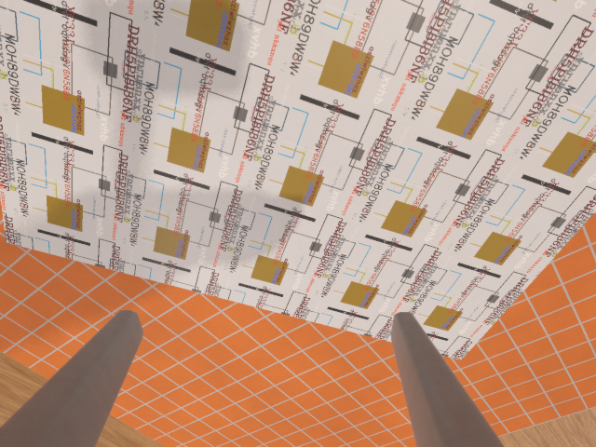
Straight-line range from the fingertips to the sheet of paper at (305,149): 9.7 cm.
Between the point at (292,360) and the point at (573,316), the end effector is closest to the point at (292,360).
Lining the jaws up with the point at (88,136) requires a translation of 9.3 cm to the left and 2.2 cm up.
